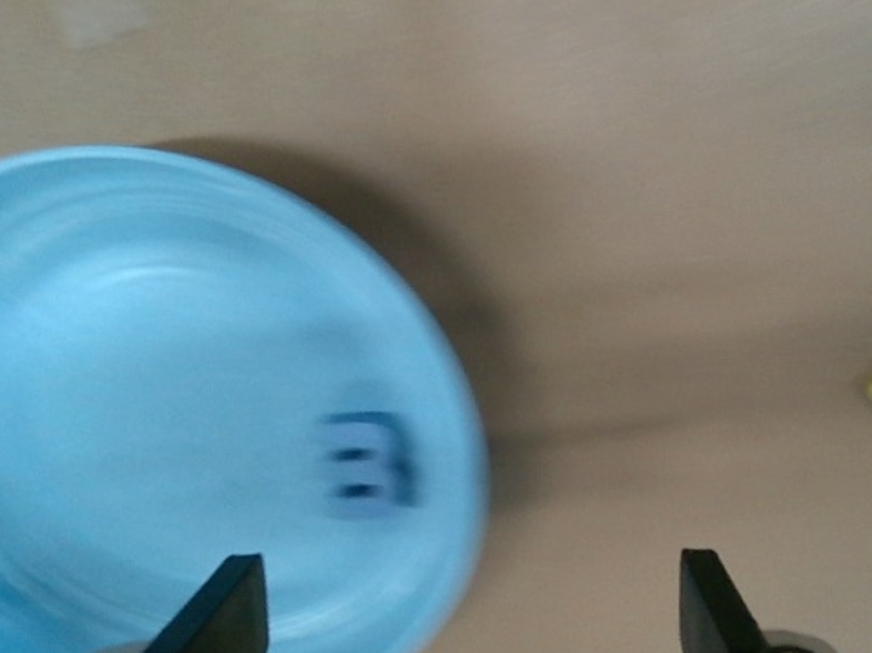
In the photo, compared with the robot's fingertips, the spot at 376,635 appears lower.
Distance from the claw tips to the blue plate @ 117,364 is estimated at 14 cm.
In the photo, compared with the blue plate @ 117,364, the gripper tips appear lower.
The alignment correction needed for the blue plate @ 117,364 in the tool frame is 12 cm to the left and 4 cm up.
